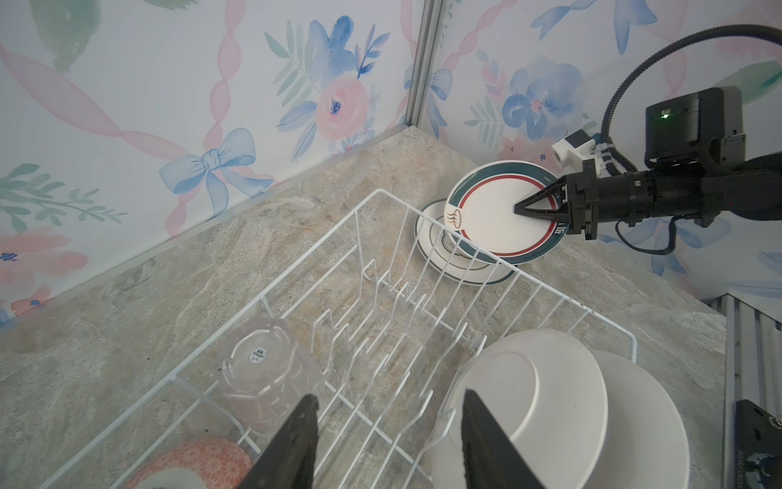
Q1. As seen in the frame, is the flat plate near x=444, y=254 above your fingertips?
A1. yes

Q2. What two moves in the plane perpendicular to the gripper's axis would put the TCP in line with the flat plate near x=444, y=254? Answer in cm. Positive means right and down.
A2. 10.4, 12.1

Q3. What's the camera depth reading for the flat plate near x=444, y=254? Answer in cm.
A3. 45.4

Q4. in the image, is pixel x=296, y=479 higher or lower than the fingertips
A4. lower

